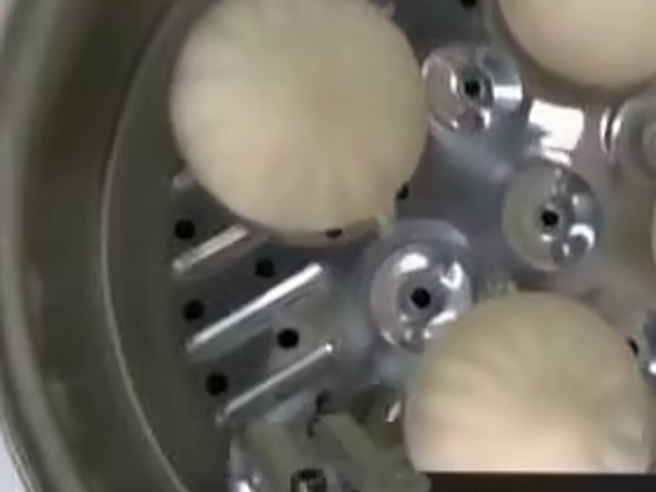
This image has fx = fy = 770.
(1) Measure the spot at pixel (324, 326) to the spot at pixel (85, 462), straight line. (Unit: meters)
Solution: 0.079 meters.
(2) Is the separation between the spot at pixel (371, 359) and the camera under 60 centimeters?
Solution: Yep.
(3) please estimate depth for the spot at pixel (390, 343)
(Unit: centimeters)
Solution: 24.1 centimeters.
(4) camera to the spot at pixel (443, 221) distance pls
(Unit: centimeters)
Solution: 24.7 centimeters.
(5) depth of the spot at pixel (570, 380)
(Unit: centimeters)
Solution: 22.8 centimeters.
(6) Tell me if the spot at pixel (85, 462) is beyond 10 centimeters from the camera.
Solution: Yep.
